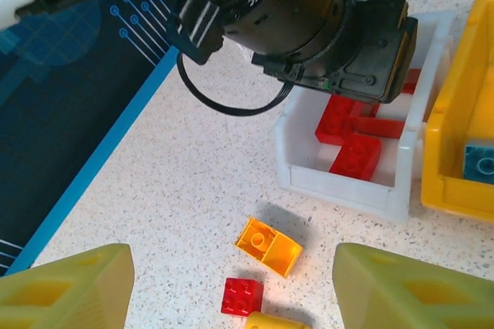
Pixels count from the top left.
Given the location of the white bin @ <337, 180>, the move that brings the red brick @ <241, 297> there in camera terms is 0.082 m right, 0.109 m up and 0.015 m back.
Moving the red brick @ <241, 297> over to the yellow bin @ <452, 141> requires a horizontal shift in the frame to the right.
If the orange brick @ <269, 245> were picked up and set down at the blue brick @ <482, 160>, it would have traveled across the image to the right.
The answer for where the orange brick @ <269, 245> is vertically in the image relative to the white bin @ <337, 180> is down.
